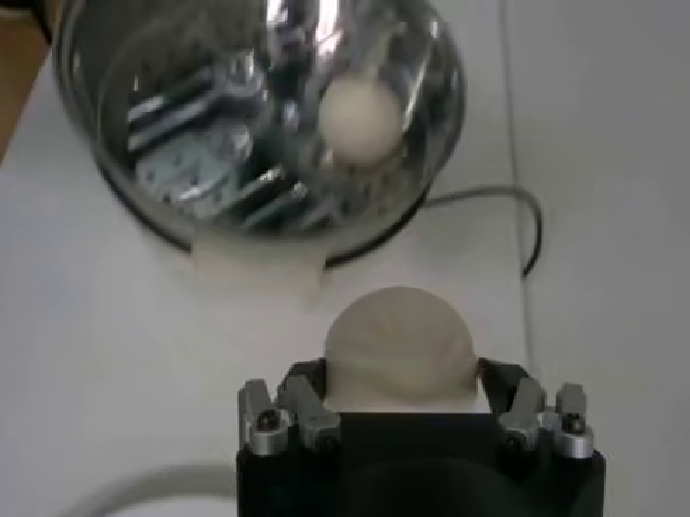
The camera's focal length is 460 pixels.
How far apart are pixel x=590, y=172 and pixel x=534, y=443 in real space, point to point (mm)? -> 564 millimetres
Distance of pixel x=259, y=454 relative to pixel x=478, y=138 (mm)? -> 614 millimetres
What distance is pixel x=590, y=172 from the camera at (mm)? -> 603 millimetres
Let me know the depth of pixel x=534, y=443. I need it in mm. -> 144 millimetres
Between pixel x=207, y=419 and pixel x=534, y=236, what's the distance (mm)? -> 438 millimetres
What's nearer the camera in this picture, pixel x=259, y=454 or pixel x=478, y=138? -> pixel x=259, y=454
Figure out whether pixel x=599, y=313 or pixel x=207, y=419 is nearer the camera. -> pixel x=207, y=419
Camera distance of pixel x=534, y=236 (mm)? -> 576 millimetres
